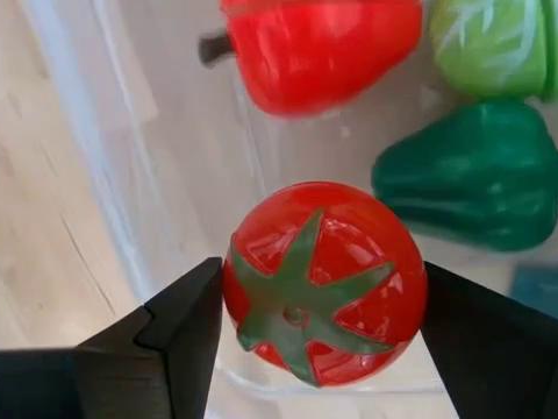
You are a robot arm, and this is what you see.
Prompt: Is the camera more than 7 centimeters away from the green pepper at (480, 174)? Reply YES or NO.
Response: YES

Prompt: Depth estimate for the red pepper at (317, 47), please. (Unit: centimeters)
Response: Estimated at 9.7 centimeters.

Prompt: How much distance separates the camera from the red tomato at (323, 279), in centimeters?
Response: It's 8.2 centimeters away.

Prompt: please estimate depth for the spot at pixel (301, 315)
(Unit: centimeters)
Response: The spot at pixel (301, 315) sits about 8.6 centimeters away.

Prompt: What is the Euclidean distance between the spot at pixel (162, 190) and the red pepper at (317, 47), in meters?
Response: Approximately 0.110 meters.

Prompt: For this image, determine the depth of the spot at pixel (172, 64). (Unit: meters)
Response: Estimated at 0.161 meters.

